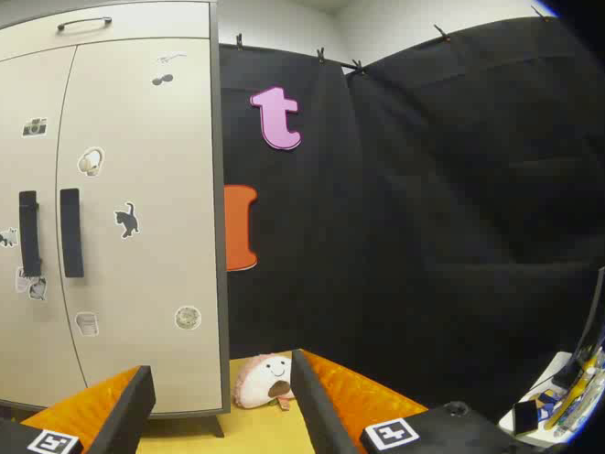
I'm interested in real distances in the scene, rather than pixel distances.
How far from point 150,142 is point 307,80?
39.48 inches

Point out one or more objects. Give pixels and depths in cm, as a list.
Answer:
- round plush toy (264, 382): 71.5 cm

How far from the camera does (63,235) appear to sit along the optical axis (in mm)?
317

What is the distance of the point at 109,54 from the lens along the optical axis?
0.355m

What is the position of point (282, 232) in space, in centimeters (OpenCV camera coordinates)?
(-7.7, 2.6, 113.5)

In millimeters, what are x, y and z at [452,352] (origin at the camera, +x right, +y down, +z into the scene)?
(536, 443, 809)

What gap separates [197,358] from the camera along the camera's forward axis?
1.483 feet

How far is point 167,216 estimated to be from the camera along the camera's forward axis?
1.367 ft

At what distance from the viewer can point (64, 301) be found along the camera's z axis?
13.59 inches

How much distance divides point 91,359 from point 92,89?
0.548m

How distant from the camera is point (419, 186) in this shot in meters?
0.998

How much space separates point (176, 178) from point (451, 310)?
908mm

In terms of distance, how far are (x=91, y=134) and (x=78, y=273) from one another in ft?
0.837

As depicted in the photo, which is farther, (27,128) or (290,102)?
(290,102)

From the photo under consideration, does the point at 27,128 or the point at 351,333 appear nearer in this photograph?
the point at 27,128

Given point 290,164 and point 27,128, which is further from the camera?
point 290,164

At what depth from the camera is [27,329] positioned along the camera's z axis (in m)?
0.308

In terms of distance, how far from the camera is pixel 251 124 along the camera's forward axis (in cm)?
104.8
